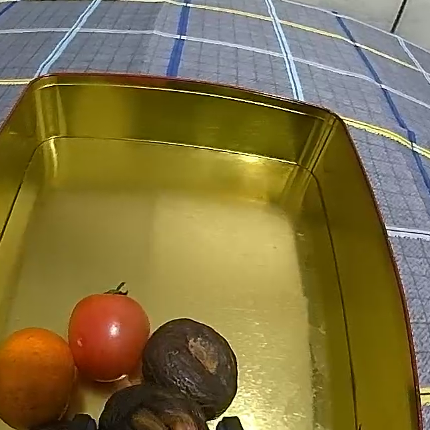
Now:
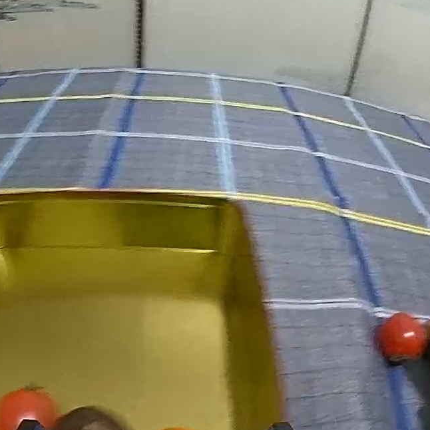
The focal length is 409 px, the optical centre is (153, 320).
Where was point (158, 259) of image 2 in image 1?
[236, 163]
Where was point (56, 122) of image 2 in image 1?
[104, 21]
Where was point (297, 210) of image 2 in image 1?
[368, 135]
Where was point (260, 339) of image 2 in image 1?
[366, 257]
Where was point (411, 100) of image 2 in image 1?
out of view
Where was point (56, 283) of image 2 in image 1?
[123, 178]
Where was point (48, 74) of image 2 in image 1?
out of view
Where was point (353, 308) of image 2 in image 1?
out of view
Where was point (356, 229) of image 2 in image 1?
[425, 164]
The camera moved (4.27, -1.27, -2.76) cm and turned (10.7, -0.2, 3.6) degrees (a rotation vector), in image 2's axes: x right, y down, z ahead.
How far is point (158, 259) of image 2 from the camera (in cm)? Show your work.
Match in image 1: (236, 163)
Lens distortion: too large to triangulate
Depth by eye ≈ 27.2 cm
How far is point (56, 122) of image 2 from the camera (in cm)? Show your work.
Match in image 1: (104, 21)
Lens distortion: too large to triangulate
Depth by eye ≈ 40.6 cm
